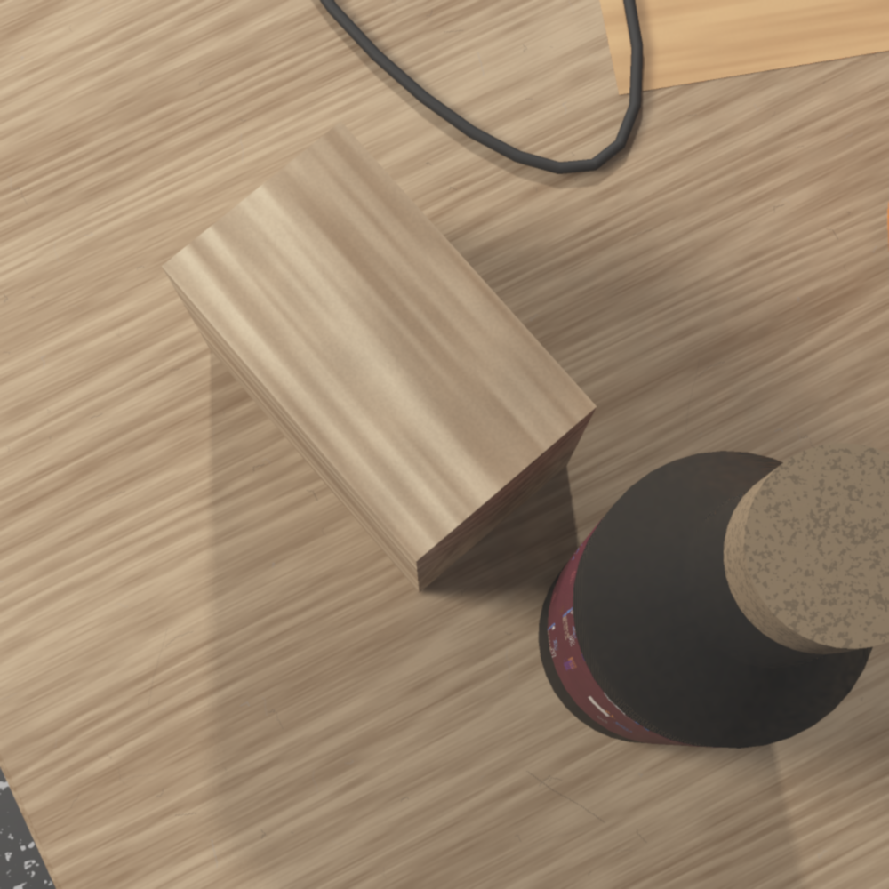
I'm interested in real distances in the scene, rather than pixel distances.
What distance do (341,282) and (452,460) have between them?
5.1 centimetres

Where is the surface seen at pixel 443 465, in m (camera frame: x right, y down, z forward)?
(0.000, 0.005, 0.382)

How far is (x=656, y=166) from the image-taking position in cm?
48.7

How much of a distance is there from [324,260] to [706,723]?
0.489ft

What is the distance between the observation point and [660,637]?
29.8 cm

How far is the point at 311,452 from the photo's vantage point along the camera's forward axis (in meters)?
0.416

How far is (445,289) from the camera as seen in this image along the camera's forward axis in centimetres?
38.9

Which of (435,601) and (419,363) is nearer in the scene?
(419,363)

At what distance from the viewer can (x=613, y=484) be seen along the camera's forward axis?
1.541ft

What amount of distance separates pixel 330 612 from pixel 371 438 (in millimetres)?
95

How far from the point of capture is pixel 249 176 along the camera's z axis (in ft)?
1.591

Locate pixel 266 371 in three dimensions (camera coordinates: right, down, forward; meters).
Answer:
(-0.043, -0.018, 0.386)

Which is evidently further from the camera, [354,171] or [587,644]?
[354,171]

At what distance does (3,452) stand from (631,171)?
20.4cm

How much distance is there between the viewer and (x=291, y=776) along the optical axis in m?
0.454

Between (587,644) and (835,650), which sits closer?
(835,650)

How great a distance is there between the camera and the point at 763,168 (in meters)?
0.487

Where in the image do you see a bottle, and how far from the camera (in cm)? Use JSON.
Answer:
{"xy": [724, 598], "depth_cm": 25.8}
